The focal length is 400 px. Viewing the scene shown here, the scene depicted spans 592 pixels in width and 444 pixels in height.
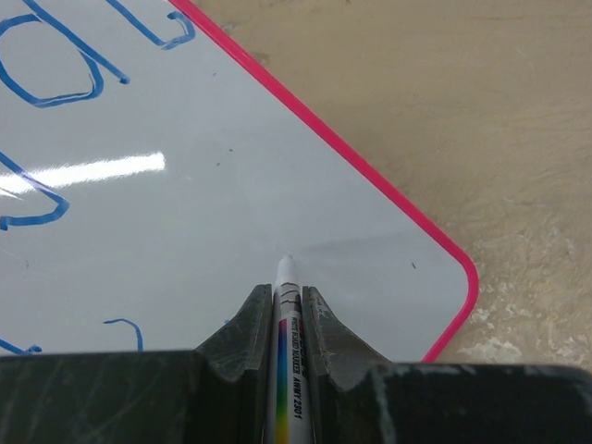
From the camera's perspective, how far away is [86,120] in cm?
15.7

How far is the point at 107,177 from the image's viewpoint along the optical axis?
16.1 centimetres

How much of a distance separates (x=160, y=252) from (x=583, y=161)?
0.248m

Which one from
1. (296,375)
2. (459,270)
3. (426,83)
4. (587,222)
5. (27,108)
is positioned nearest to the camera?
(296,375)

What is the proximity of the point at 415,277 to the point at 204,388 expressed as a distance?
0.167 m

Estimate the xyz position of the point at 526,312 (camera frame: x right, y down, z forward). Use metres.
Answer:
(0.133, 0.052, 0.229)

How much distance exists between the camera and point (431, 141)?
0.275 metres

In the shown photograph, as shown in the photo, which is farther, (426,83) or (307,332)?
(426,83)

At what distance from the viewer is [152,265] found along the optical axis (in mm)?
170

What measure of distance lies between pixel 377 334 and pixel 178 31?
16.1cm

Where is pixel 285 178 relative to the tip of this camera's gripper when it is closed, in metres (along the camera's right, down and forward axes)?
(-0.002, -0.047, 0.025)

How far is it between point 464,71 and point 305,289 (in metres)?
0.225

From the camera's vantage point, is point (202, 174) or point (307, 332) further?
point (202, 174)

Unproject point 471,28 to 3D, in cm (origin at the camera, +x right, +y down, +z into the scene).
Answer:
(12.6, -14.0, 29.0)

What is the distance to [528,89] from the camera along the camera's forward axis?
26.4 centimetres

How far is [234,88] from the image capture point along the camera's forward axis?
164mm

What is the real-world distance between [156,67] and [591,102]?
0.843 feet

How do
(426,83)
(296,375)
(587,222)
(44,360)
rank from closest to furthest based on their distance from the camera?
(44,360) < (296,375) < (587,222) < (426,83)

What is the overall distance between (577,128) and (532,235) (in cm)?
7.5

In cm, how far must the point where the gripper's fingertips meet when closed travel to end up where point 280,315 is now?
2.8

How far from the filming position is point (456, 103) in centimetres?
27.7

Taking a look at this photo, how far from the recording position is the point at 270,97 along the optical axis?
16.6cm

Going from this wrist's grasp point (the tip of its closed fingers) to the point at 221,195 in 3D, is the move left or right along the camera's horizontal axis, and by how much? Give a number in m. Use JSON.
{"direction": "left", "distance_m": 0.029}

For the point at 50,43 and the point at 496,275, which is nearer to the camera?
the point at 50,43

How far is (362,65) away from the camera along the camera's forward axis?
30.9 cm

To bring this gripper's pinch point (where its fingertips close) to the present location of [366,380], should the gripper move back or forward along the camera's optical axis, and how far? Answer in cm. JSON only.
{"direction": "back", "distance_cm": 11.0}

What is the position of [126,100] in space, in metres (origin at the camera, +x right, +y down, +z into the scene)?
(-0.067, -0.048, 0.159)
